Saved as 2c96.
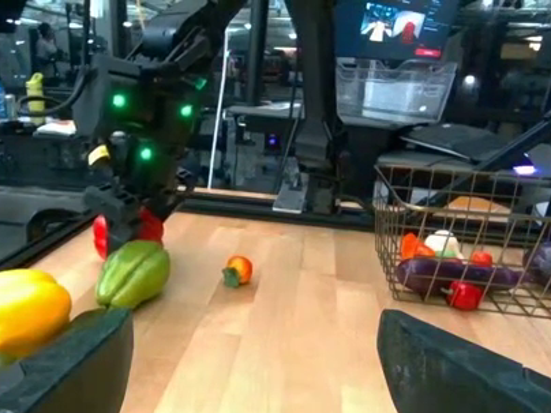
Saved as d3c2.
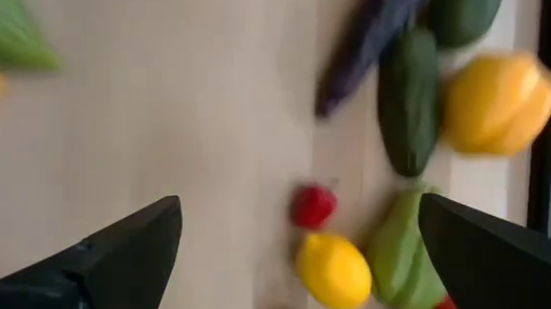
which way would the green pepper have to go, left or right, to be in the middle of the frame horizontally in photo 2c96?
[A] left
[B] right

B

